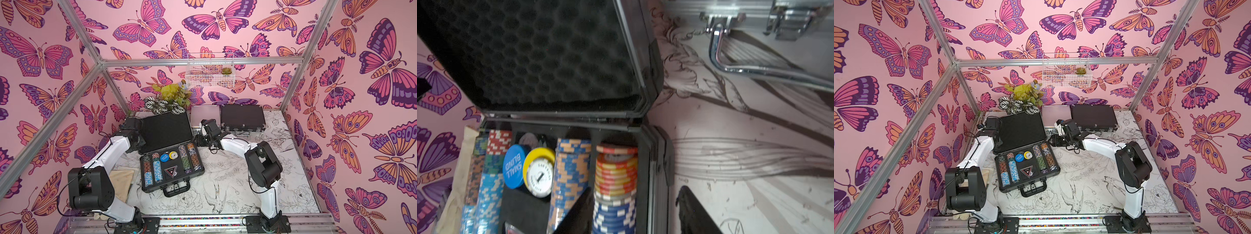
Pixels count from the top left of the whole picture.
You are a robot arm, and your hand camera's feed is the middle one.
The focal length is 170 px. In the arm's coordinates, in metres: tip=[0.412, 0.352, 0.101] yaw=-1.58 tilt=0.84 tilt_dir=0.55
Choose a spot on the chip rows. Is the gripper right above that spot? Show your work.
Chip rows: pixel (615, 188)
Spot straight below the gripper: (682, 173)
Offset right in the picture ≈ -0.034 m
Offset up in the picture ≈ -0.004 m
Picture right, in the arm's axes = (cos(yaw), sin(yaw)) = (cos(-1.58), sin(-1.58)) = (-0.009, -1.000)
Picture up, in the arm's axes = (-sin(yaw), cos(yaw)) = (1.000, -0.009)
Move = offset right × picture right + offset up × picture up = -0.034 × (-0.009, -1.000) + (-0.004) × (1.000, -0.009) = (-0.004, 0.034) m
New position = tip + move = (0.412, 0.352) + (-0.004, 0.034) = (0.408, 0.386) m
Distance to move = √((-0.004)² + 0.034²) = 0.034 m
Lined up (within 0.02 m)? 0.034 ≥ 0.02, so no
